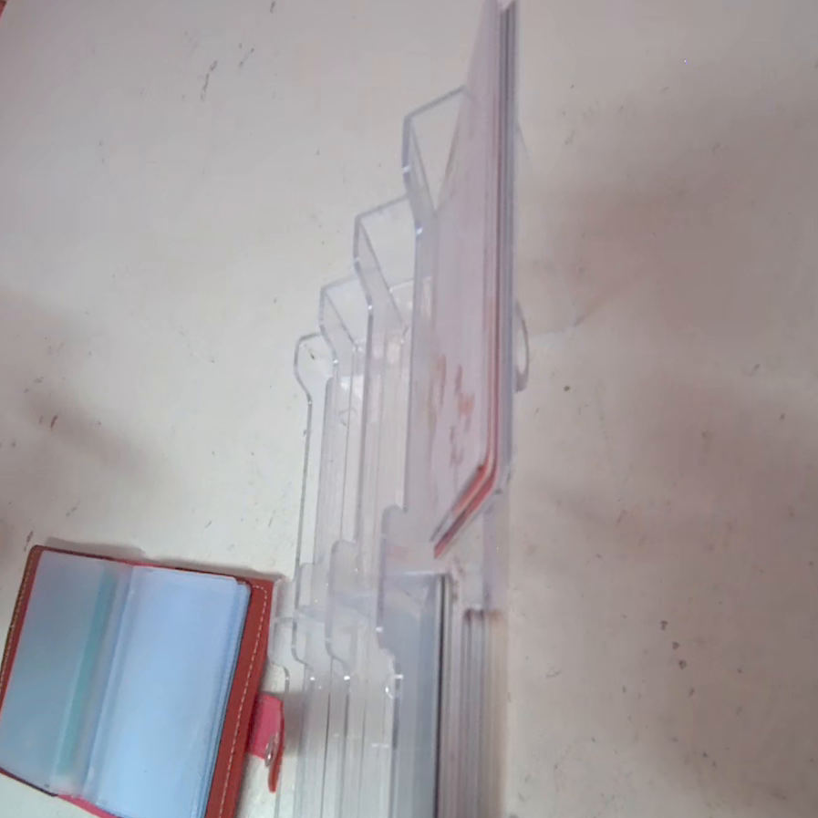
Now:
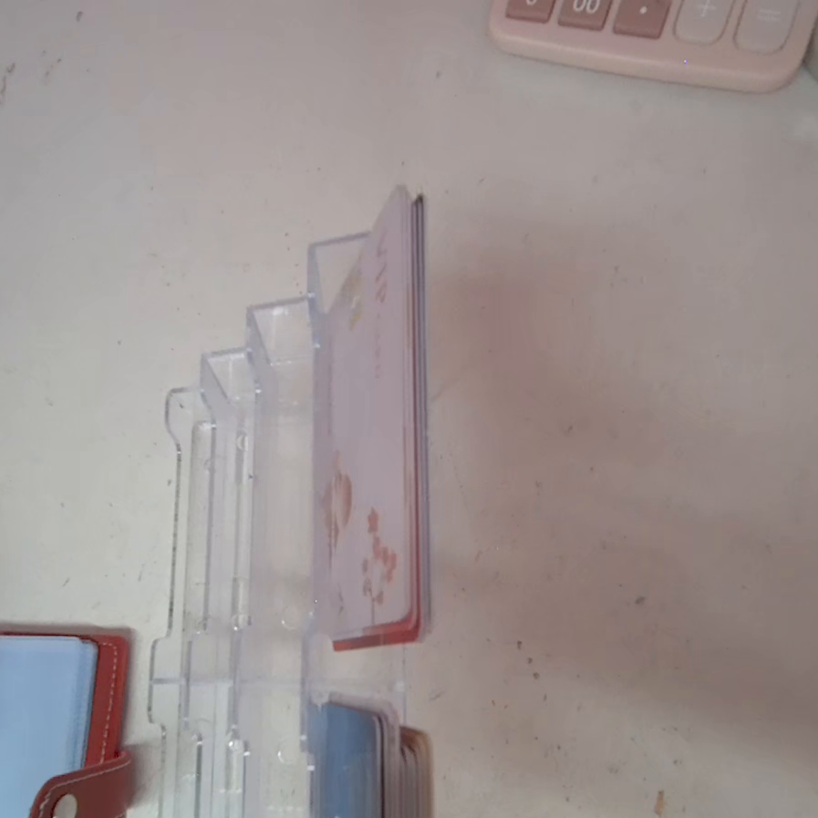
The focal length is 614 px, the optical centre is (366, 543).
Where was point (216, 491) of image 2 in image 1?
[348, 442]
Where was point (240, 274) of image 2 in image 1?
[390, 224]
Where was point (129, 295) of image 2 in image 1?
[289, 255]
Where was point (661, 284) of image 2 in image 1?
out of view
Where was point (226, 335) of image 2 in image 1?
[372, 286]
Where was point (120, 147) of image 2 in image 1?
[294, 116]
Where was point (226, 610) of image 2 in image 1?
[347, 561]
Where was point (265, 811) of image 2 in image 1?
[366, 768]
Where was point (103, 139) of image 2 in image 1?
[280, 112]
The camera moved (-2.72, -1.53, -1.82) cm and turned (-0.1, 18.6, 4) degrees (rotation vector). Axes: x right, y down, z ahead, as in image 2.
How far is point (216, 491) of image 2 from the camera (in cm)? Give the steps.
Match in image 1: (348, 442)
Lens distortion: small
Corrected for the turn = (348, 442) rotated by (0.1, -18.6, -4) degrees = (131, 443)
Shift in x = 131 - 216 = -85 px
Pixels from centre = 131 - 366 = -235 px
Depth = (focal length * move right - pixels from centre * move ahead) / shift = (614 * (-2.72) - (-235) * (-1.82)) / (-85) = (-1670.08 - 427.7) / (-85) = -2097.78 / (-85) = 24.7 cm
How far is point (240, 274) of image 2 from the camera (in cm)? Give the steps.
Match in image 1: (390, 224)
Lens distortion: small, but non-square pixels can throw off triangulation
Depth by eye: about 26.4 cm
